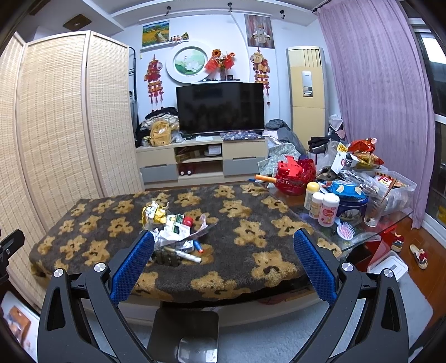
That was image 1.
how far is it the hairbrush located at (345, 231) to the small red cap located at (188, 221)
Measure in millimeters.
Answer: 513 mm
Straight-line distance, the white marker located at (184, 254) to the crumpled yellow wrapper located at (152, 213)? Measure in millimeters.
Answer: 149 mm
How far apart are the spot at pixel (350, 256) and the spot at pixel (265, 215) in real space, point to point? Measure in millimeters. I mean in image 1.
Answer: 433 mm
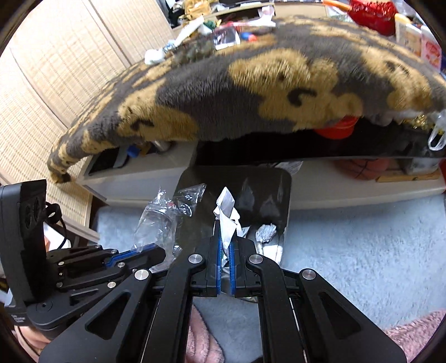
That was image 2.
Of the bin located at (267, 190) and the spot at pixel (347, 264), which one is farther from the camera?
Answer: The spot at pixel (347, 264)
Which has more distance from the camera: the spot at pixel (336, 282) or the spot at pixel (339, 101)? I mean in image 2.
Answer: The spot at pixel (336, 282)
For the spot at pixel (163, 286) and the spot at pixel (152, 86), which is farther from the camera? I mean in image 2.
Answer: The spot at pixel (152, 86)
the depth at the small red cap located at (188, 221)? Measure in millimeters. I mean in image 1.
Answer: 536 mm
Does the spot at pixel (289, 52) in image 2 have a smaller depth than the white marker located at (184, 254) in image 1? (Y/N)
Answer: Y
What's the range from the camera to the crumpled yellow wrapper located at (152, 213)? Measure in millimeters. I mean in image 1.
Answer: 458 mm
